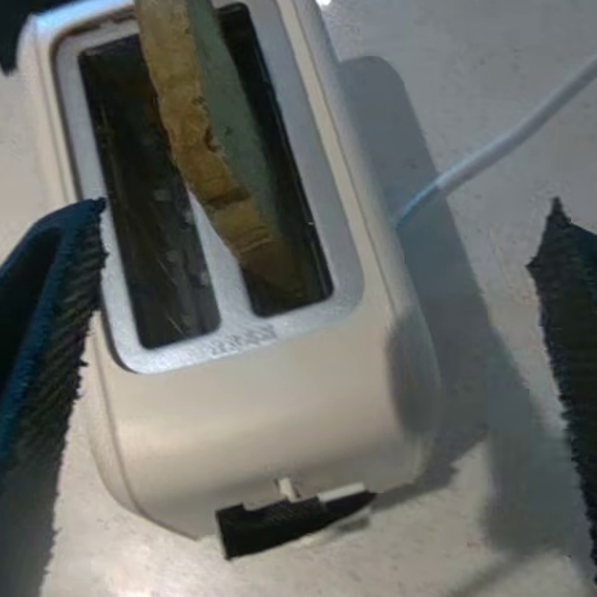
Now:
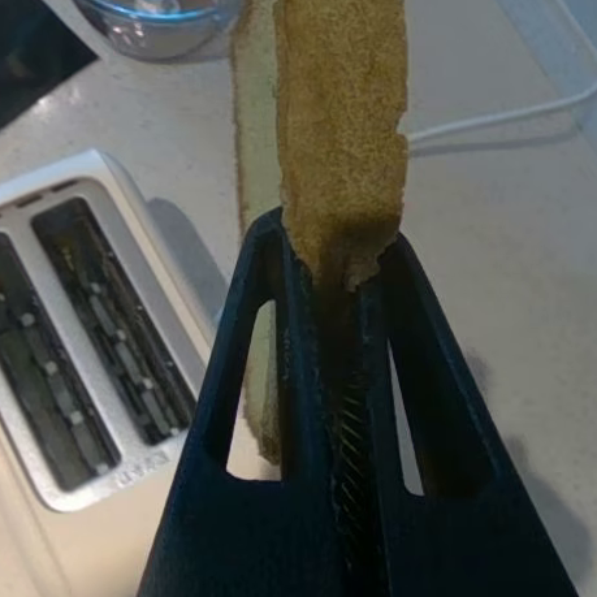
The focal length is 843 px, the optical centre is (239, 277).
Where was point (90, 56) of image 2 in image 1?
out of view
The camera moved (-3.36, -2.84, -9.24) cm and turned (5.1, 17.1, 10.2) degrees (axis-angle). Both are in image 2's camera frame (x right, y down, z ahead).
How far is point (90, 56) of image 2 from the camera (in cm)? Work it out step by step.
Match in image 1: out of view, so can't triangulate
Estimated depth ≈ 62.0 cm
